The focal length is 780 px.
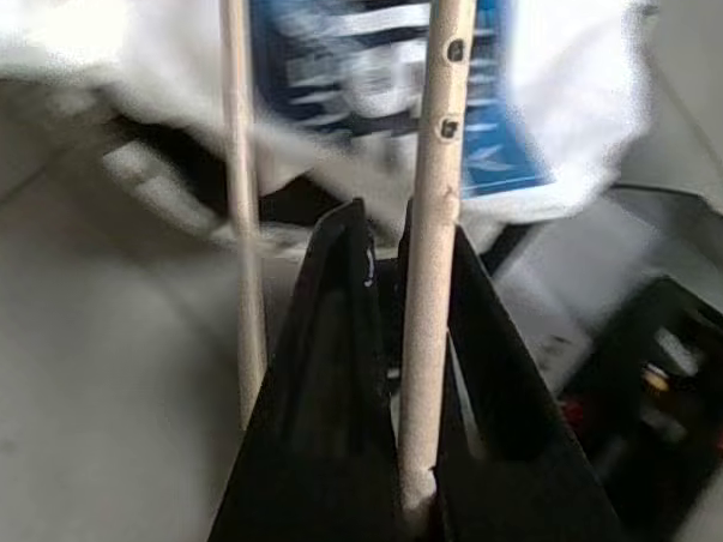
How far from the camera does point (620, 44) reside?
426 millimetres

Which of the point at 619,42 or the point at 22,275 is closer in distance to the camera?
the point at 619,42

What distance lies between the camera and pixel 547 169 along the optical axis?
0.377m

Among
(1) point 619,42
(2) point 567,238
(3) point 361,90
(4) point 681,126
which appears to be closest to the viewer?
(3) point 361,90

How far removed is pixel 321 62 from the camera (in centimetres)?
33.7

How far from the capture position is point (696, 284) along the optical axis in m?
0.634

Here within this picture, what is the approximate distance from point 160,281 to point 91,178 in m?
0.110

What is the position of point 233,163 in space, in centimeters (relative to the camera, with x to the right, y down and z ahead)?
(-6.3, -5.3, 37.8)

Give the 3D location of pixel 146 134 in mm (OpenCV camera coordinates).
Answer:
(-106, -67, 378)

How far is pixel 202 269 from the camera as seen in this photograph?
0.721 metres

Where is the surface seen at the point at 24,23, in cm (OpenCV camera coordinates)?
(-12.1, -8.9, 27.0)

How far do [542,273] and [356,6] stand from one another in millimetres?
281

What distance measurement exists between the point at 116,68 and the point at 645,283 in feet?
1.449

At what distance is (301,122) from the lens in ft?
1.108

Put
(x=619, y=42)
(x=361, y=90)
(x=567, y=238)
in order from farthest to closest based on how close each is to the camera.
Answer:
(x=567, y=238)
(x=619, y=42)
(x=361, y=90)

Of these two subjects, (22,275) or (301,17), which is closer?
(301,17)

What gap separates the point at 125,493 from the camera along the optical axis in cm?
69.8

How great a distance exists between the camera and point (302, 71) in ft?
1.096

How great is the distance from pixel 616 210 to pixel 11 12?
1.526 feet

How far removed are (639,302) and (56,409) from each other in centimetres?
49.2

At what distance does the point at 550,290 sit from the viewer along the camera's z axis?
573mm

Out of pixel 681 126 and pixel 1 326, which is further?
pixel 681 126

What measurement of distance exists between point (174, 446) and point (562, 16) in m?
0.508
